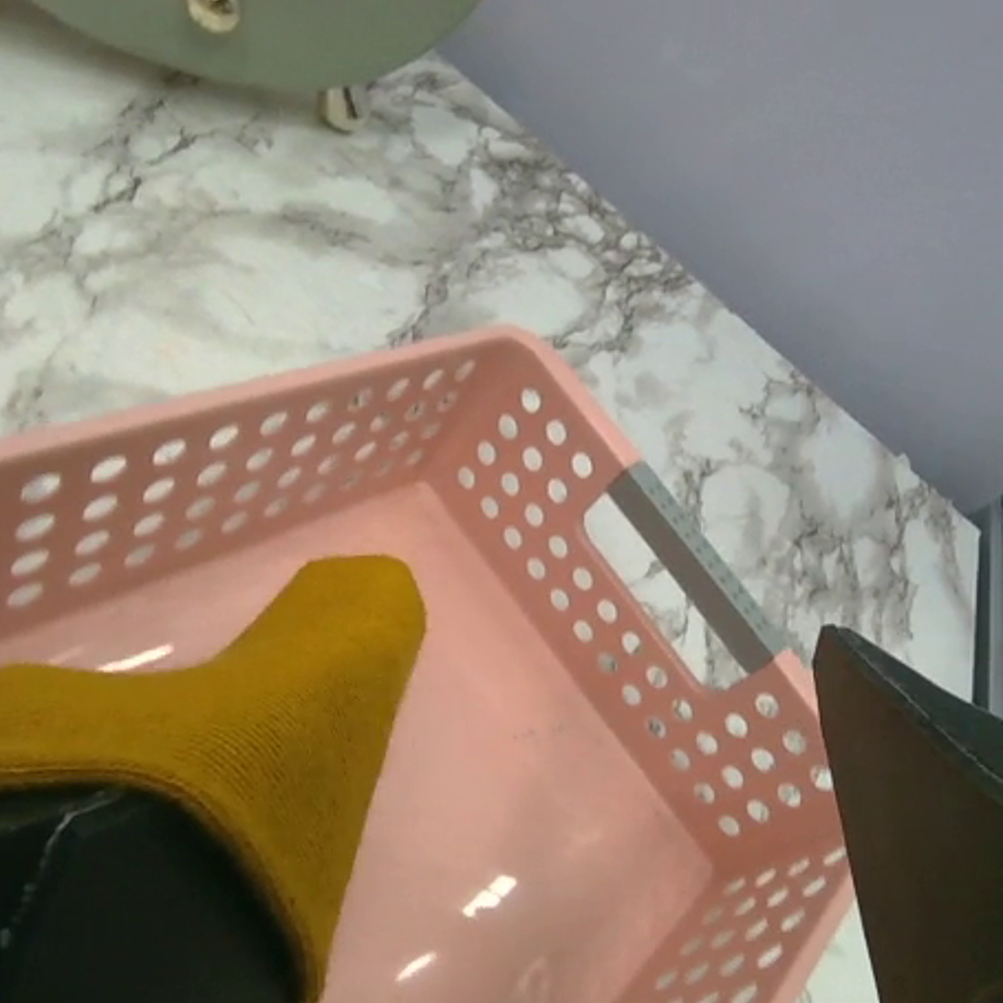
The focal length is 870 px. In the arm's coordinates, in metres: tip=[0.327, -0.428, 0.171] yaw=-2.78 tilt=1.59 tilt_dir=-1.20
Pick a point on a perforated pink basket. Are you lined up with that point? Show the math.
Perforated pink basket: at (583, 505)
Spot straight below the gripper: (326, 893)
Offset right in the image ≈ 0.044 m
Offset up in the image ≈ 0.125 m
Image right, in the arm's axes = (cos(yaw), sin(yaw)) = (cos(-2.78), sin(-2.78)) = (-0.935, -0.354)
Image up, in the arm's axes = (-sin(yaw), cos(yaw)) = (0.354, -0.935)
Move = offset right × image right + offset up × image up = 0.044 × (-0.935, -0.354) + 0.125 × (0.354, -0.935) = (0.003, -0.132) m
Target = tip + move = (0.327, -0.428) + (0.003, -0.132) = (0.330, -0.560) m
Distance to move = √(0.003² + (-0.132)²) = 0.132 m
Lined up (within 0.02 m)? 0.132 ≥ 0.02, so no
